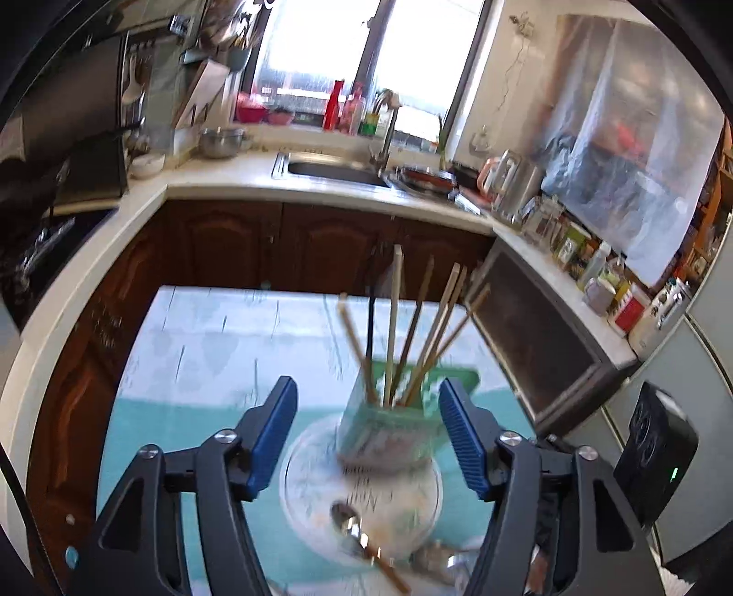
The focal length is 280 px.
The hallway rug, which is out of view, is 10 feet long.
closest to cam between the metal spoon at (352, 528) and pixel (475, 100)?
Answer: the metal spoon at (352, 528)
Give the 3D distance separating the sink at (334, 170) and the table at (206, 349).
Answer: 840 mm
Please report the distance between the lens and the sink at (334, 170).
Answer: 963 mm
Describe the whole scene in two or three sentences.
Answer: A kitchen with dark wooden cabinets and a pale countertop runs around a table with a white and teal covering. A green container holding several sticks stands on the table, with spoon-like utensils lying nearby. Two black gripper parts with blue pads reach in from the bottom, and a bright window sits above the sink.
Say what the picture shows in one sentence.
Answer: The picture shows a gripper over a kitchen table that holds a green container of sticks and some utensils, with counters and a sink behind it.
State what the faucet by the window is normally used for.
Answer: Supplying water for washing.
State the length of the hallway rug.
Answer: The hallway rug is 10 feet long.
